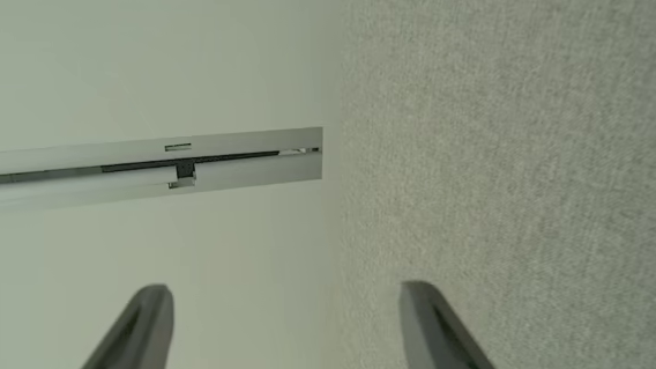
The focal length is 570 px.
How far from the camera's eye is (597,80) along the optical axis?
15.6 cm

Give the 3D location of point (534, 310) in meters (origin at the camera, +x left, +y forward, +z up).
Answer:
(-0.065, 0.185, -0.040)

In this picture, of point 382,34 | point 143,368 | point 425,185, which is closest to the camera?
point 143,368

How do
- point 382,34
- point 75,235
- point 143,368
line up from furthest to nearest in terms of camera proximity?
point 75,235, point 382,34, point 143,368

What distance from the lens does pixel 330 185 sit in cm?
42.1

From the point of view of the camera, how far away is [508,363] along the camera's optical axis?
0.659 feet

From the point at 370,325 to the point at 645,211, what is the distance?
0.701ft

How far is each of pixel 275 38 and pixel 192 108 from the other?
0.451ft

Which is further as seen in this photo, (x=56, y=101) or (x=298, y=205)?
(x=298, y=205)

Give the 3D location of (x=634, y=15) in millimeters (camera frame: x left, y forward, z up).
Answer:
(-71, 145, 39)

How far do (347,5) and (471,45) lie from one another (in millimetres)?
149

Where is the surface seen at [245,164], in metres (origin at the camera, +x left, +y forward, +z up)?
(0.115, 0.799, 0.027)

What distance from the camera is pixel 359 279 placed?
0.355 metres

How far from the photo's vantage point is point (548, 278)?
0.179 metres

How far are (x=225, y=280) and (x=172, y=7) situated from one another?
399mm

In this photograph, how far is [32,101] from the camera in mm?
696

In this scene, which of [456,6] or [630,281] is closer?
[630,281]

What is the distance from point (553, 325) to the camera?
0.177m

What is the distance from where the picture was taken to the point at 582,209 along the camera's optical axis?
164mm

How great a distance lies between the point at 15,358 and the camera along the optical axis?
2.727ft

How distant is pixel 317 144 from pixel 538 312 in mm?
642

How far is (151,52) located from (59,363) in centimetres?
51.9

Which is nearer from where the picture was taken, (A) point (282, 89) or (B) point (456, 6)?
(B) point (456, 6)
